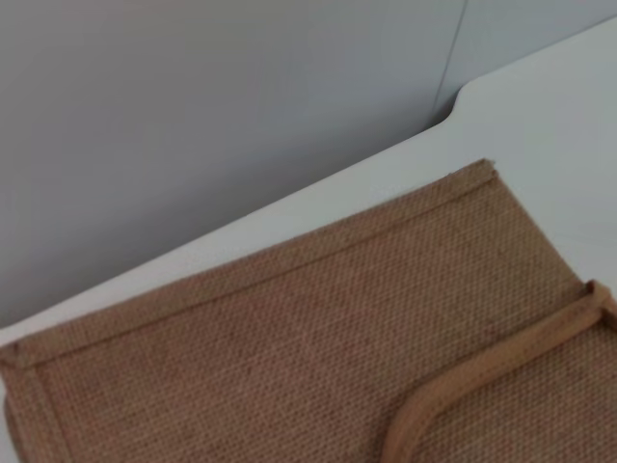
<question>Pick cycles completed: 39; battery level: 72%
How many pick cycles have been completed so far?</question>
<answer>39 pick cycles have been completed.</answer>
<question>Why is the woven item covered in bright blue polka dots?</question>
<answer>It has no blue polka dots; the woven fabric is plain brown.</answer>
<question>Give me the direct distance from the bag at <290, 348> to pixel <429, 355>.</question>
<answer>about 2.7 inches</answer>
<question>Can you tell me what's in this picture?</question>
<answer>A brown, coarsely woven fabric item that looks like a burlap bag with a rounded handle lies on a white surface, with a plain grey area behind it.</answer>
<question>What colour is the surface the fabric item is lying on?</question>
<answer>The surface is white.</answer>
